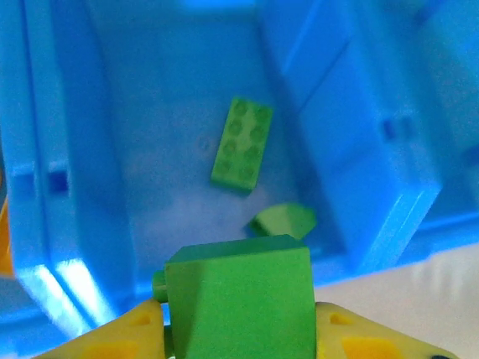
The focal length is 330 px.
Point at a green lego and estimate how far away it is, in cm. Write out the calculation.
Pixel: (241, 298)
Edges: (171, 316), (313, 298)
Span in the image = sqrt((313 - 171)^2 + (316 - 298)^2) = 143 px
Actual span ≈ 3.6 cm
Distance = focal length * actual span / span in the image = 330 * 3.6 / 143 = 8.3 cm
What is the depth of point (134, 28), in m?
0.255
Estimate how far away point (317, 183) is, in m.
0.217
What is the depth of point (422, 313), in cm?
24.9
